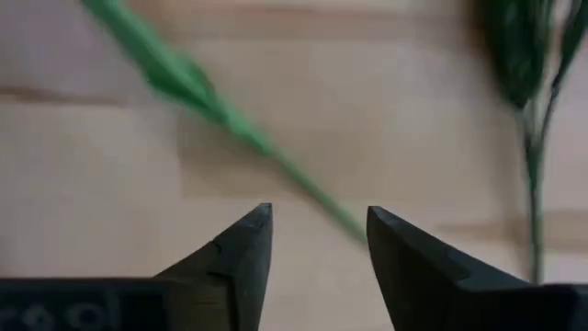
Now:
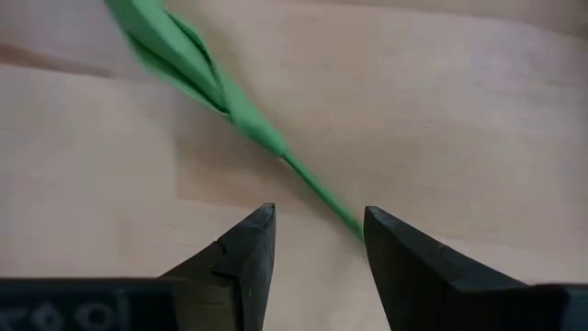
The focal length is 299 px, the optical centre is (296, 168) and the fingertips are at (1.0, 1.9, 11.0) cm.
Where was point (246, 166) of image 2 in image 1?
[241, 166]
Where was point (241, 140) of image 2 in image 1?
[235, 145]
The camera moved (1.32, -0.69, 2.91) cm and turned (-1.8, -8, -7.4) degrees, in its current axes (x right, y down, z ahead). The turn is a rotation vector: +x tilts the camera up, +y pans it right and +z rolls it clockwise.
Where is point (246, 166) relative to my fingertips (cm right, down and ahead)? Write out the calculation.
Same point in image 1: (241, 166)
Lens distortion: small
Corrected for the turn = (241, 166) rotated by (1.8, 8, 7.4) degrees = (285, 152)
Shift in x = 285 − 246 = 39 px
Pixels from centre = 285 − 296 = -11 px
Depth = (focal length × move right − pixels from centre × move ahead) / shift = (299 × 1.32 − (-11) × 2.91) / 39 = (394.68 − (-32.01)) / 39 = 426.69 / 39 = 10.9 cm
Right of the camera = (x − centre x) × depth / focal length = (246 − 296) × 10.9 / 299 = -1.8 cm
Down from the camera = (y − centre y) × depth / focal length = (166 − 168) × 10.9 / 299 = -0.1 cm
From the fingertips = (right, down, depth) − fingertips = (-1.8, -0.1, 10.9) − (1.0, 1.9, 11.0) = (-2.8, -2.0, -0.1) cm
Between the fingers? no
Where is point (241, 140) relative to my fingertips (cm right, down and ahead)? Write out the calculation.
Same point in image 1: (235, 145)
Lens distortion: small
Corrected for the turn = (235, 145) rotated by (1.8, 8, 7.4) degrees = (281, 131)
Shift in x = 281 − 241 = 40 px
Pixels from centre = 281 − 296 = -15 px
Depth = (focal length × move right − pixels from centre × move ahead) / shift = (299 × 1.32 − (-15) × 2.91) / 40 = (394.68 − (-43.65)) / 40 = 438.33 / 40 = 11.0 cm
Right of the camera = (x − centre x) × depth / focal length = (241 − 296) × 11.0 / 299 = -2.0 cm
Down from the camera = (y − centre y) × depth / focal length = (140 − 168) × 11.0 / 299 = -1.0 cm
From the fingertips = (right, down, depth) − fingertips = (-2.0, -1.0, 11.0) − (1.0, 1.9, 11.0) = (-3.0, -2.9, 0.0) cm
Between the fingers? no
